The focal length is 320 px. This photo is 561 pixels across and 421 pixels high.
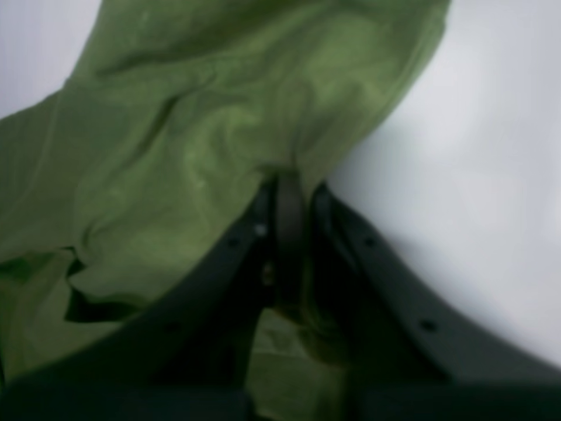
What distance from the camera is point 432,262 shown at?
115mm

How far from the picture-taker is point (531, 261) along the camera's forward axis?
0.316 ft

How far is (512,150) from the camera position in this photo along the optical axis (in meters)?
0.10

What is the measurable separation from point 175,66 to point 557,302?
7.07 inches

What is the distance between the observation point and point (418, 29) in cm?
10.4

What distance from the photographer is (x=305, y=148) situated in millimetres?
114

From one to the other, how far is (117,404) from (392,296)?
0.05 metres

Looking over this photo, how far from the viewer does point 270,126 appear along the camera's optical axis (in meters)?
0.12

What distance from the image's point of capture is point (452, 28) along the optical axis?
10.6 centimetres

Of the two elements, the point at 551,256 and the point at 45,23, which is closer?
the point at 551,256

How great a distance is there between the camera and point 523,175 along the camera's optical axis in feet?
0.32

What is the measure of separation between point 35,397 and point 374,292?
5.5cm

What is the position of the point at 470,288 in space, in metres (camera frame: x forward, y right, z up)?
(0.108, 0.067, -0.027)

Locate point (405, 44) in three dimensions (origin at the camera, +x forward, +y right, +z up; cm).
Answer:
(10.2, 4.1, 5.5)

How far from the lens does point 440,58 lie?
10.8 cm

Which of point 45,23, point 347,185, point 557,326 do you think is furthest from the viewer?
point 45,23

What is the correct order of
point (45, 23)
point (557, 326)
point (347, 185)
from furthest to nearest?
point (45, 23) → point (347, 185) → point (557, 326)

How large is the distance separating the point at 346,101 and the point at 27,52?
0.41 metres

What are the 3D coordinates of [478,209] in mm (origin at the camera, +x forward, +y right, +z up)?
(105, 68, 1)

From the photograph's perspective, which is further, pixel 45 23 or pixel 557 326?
pixel 45 23

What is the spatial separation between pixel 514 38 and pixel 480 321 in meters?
0.09

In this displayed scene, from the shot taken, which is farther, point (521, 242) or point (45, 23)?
point (45, 23)

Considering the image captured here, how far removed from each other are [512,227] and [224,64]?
0.13 metres
